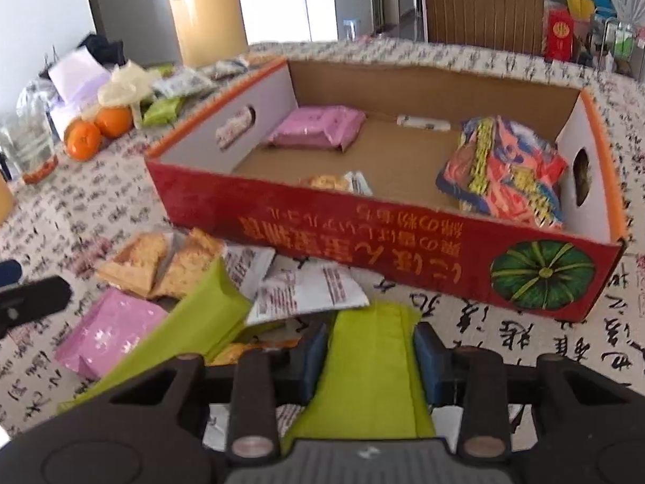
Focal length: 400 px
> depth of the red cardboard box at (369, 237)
Somewhere near 23.2 centimetres.
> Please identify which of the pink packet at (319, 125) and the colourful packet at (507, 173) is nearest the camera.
Should be the colourful packet.
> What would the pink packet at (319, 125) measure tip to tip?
It comes to about 8.4 centimetres.
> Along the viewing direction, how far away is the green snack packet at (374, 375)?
The depth is 10.2 centimetres.
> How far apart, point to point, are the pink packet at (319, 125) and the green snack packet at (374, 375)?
Around 32.2 centimetres.
